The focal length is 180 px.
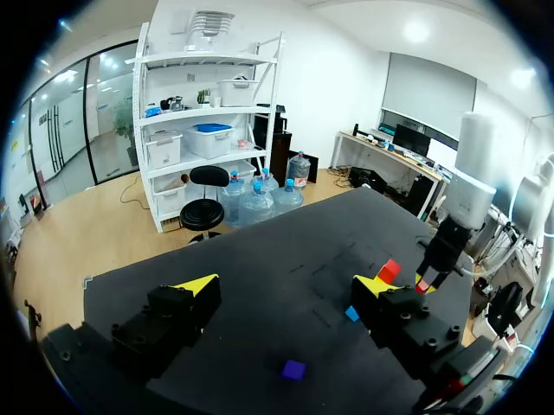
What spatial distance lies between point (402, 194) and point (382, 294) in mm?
2910

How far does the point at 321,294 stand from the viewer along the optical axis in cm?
35.3

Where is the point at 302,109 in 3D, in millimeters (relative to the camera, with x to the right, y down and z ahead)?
(218, -1277, 2018)

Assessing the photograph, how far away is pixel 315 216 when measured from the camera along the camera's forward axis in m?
0.587

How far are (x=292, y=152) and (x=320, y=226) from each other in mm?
1825

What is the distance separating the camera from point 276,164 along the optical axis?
1946mm

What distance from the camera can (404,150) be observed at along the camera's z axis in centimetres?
200.3

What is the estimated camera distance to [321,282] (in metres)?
0.381

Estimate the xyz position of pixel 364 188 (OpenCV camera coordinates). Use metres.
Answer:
(0.400, -0.118, 0.850)

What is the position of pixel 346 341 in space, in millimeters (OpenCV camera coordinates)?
(116, 244, 265)

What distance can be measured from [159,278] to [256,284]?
0.221m

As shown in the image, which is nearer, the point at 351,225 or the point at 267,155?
the point at 351,225

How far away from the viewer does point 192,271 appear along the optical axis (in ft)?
1.147

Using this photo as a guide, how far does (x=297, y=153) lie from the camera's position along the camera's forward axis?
2172 millimetres

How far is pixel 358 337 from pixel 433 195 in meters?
2.513

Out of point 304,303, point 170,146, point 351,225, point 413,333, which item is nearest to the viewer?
point 413,333

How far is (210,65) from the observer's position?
1181 mm

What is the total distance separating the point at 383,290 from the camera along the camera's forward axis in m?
0.081

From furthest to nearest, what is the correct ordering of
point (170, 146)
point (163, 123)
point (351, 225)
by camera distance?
1. point (163, 123)
2. point (170, 146)
3. point (351, 225)

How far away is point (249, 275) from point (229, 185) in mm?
1138

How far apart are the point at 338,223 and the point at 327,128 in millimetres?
2235

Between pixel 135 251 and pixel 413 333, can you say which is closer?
pixel 413 333

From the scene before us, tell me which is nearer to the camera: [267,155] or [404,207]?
[267,155]
